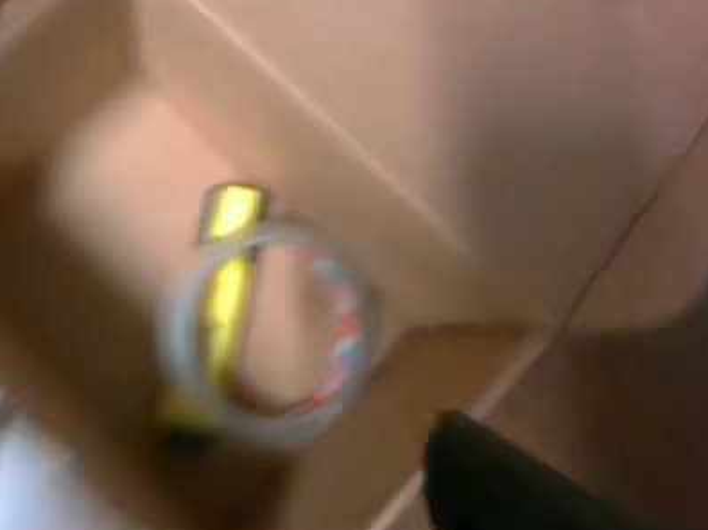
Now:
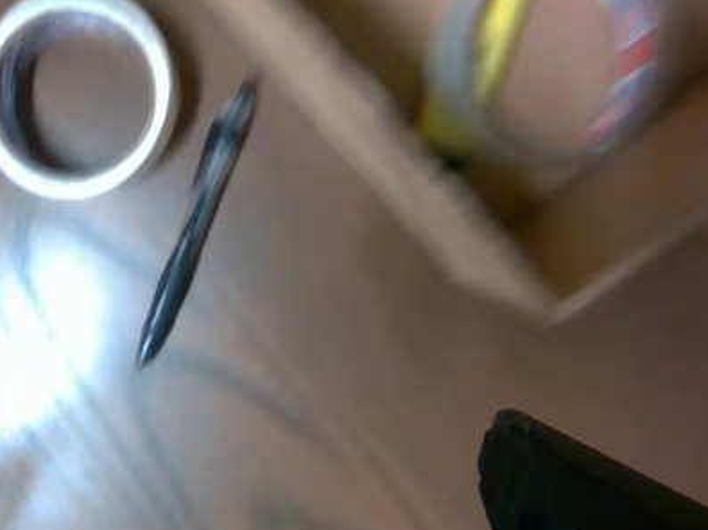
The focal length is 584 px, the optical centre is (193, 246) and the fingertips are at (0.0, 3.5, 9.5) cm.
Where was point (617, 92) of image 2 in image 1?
[339, 354]
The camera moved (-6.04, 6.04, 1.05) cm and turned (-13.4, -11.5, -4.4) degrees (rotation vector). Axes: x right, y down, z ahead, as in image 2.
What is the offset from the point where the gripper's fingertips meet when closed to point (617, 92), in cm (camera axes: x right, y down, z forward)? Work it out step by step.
Same point in image 1: (339, 354)
Lens distortion: small
With the camera's turn undone = (339, 354) rotated by (13.4, 11.5, 4.4) degrees = (464, 235)
Disparity in x = 464 - 617 = -153 px
Pixels from centre = 464 - 193 = 271 px
Depth = (focal length * move right - pixels from centre * move ahead) / disparity = (584 * (-6.04) - 271 * 1.05) / (-153) = (-3527.36 - 284.55) / (-153) = -3811.91 / (-153) = 24.9 cm
Right of the camera ~ 18.3 cm
Down from the camera ~ -6.7 cm
Offset = (right, down, depth) - fingertips = (18.3, -6.7, 24.9) - (0.0, 3.5, 9.5) = (18.3, -10.2, 15.4) cm
Would closing now pinch that exact spot? no
